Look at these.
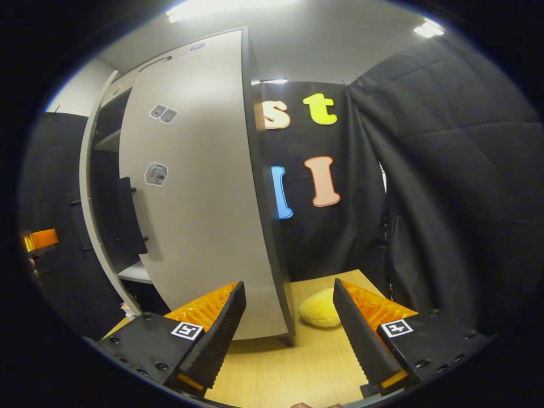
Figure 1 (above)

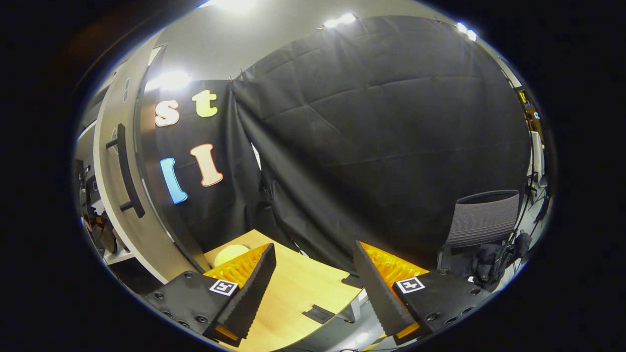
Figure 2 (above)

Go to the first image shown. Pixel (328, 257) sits 0.952 m from the camera.
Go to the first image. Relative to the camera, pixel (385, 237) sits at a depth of 0.830 m.
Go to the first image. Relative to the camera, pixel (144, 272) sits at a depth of 0.385 m.
